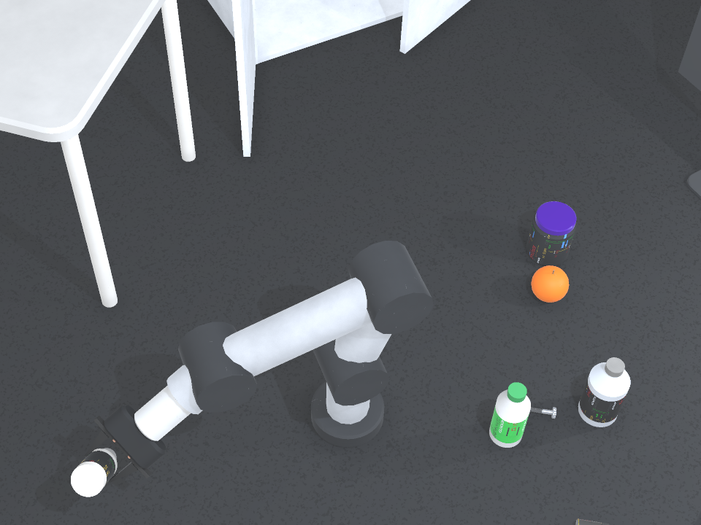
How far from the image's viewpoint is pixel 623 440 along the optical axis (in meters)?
1.850

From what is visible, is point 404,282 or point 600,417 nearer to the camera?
point 404,282

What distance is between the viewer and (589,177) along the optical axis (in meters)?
2.219

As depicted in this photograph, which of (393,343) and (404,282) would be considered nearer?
(404,282)

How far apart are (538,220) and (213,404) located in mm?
720

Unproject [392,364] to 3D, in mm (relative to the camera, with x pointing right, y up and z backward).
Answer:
(74, -180, -1931)

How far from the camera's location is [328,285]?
6.675 feet

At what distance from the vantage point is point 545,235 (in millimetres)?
2010

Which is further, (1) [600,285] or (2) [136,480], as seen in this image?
(1) [600,285]

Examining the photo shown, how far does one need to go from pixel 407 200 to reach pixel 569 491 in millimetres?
671

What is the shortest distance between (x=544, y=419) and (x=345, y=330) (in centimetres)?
46.1

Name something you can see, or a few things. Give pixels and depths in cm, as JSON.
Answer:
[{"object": "bolt", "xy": [545, 411], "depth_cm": 186.6}, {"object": "bottle", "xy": [510, 415], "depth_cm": 176.0}]

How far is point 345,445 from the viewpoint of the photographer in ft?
5.969

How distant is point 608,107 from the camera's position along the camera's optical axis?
234.5 centimetres

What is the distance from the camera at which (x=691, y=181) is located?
86.86 inches

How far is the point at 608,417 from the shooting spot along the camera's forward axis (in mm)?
1840

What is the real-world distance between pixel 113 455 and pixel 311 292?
1.618 ft

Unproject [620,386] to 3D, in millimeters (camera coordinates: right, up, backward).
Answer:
(437, -202, -1784)
